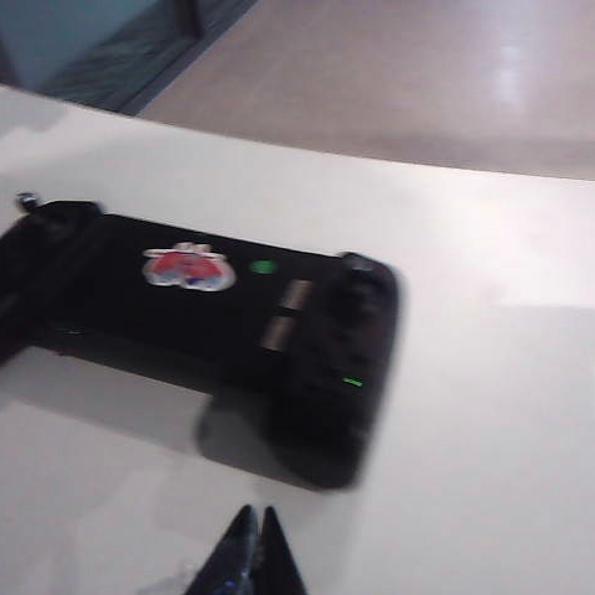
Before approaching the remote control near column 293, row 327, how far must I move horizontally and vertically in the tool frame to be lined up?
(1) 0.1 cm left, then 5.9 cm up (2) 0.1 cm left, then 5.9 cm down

(2) 0.1 cm left, then 5.9 cm down

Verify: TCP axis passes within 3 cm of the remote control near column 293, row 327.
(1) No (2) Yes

(1) No

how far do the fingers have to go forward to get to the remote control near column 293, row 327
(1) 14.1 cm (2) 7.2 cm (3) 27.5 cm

(1) 14.1 cm

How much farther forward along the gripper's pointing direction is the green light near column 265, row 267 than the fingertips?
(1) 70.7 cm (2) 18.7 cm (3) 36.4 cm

(2) 18.7 cm

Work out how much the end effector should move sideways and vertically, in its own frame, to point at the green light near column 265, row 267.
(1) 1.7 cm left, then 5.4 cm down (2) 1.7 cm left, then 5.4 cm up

(1) 1.7 cm left, then 5.4 cm down

